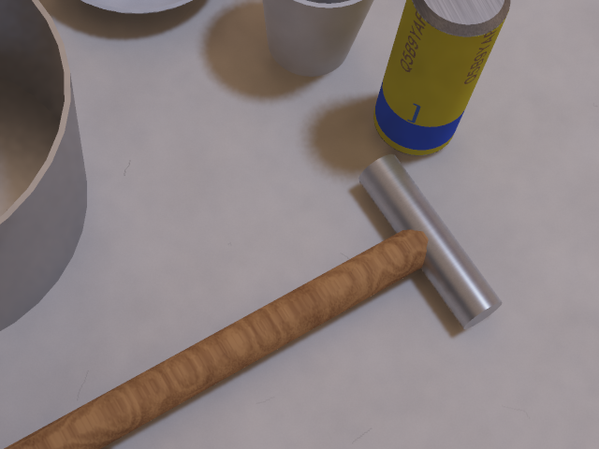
1. Work out how far the hammer at pixel (291, 315) is from the camera's viewpoint. Report lengths in cm.
55.8 cm
2. Which one is farther, camera-wise: the surface at (395, 352) or the surface at (11, 237)?
the surface at (395, 352)
3. Tell me the distance from the viewpoint to the can at pixel (434, 70). Report lengths in cm.
55.1 cm
4. From this vantage point, how far off is the surface at (87, 36) in cm?
65.5 cm
5. The surface at (53, 158) — depth in cm?
48.6 cm
6. How far off is the surface at (51, 50) from whoever took this picture in cm?
54.4 cm
